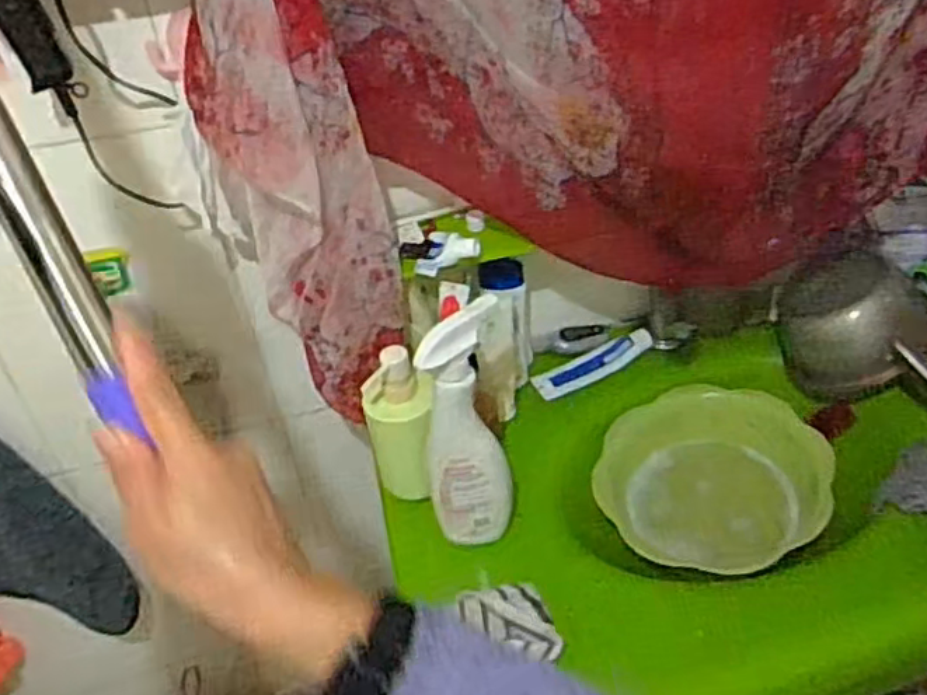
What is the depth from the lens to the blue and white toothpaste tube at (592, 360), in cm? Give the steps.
Edge pixels: (537, 393), (653, 338)
True size across the view ≈ 16.3 cm
Size in pixels = √((653 − 537)² + (393 − 338)²) = 128 px
Focal length ≈ 830 px
Distance = focal length × true size ÷ size in pixels = 830 × 16.3 ÷ 128 = 105.7 cm
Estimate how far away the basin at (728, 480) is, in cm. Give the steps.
Edge pixels: (590, 480), (835, 480)
True size across the view ≈ 28.3 cm
Size in pixels = 835 − 590 = 245 px
Distance = focal length × true size ÷ size in pixels = 830 × 28.3 ÷ 245 = 95.9 cm
